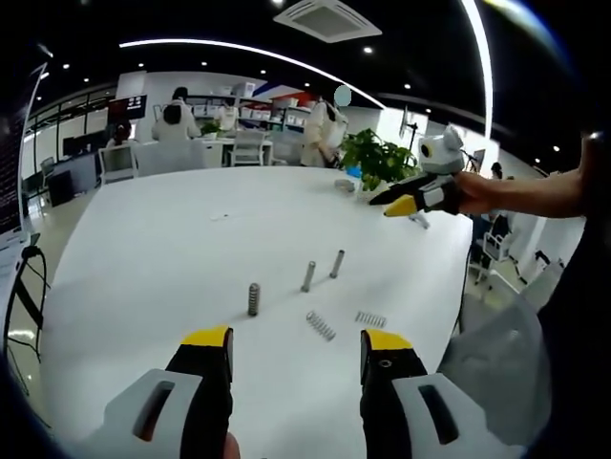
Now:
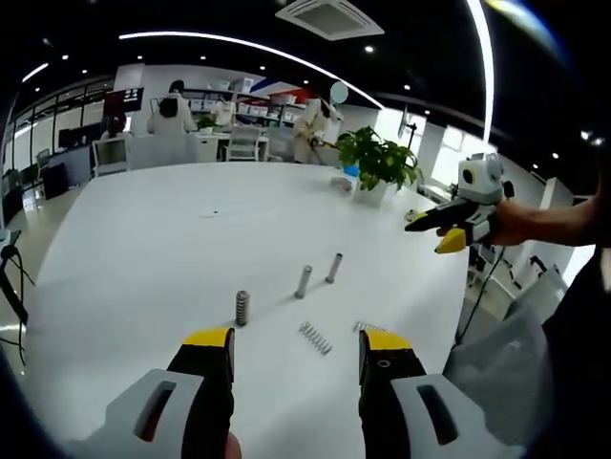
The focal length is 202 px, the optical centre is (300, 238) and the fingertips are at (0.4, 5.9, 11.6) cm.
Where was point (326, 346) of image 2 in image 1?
[330, 333]
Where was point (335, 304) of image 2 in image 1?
[339, 297]
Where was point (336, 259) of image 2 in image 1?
[339, 255]
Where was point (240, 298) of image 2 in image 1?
[252, 290]
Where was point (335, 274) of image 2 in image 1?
[338, 270]
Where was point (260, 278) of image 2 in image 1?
[268, 273]
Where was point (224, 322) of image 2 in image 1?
[235, 315]
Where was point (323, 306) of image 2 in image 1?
[327, 299]
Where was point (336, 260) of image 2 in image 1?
[339, 256]
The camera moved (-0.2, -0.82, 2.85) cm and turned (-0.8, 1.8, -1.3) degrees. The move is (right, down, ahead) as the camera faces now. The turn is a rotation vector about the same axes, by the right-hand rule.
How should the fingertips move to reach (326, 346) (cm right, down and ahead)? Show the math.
Same point in image 1: (330, 333)
Lens distortion: too large to triangulate
Depth by eye: about 23.7 cm
Right of the camera: about 3.4 cm
Down from the camera: about 14.3 cm
From the fingertips = (right, down, depth) - fingertips = (3.4, 14.3, 23.7) - (0.4, 5.9, 11.6) = (3.0, 8.4, 12.1) cm
Between the fingers? no
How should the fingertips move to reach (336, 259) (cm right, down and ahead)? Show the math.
Same point in image 1: (339, 255)
Lens distortion: small
Without the rotation = (339, 255) rotated by (0.8, -1.8, 1.3) degrees = (332, 253)
Disparity in y = 253 - 259 = -6 px, too small to triangulate
Depth by eye: about 33.4 cm
Right of the camera: about 6.1 cm
Down from the camera: about 3.6 cm
From the fingertips = (right, down, depth) - fingertips = (6.1, 3.6, 33.4) - (0.4, 5.9, 11.6) = (5.7, -2.3, 21.8) cm
Between the fingers? no
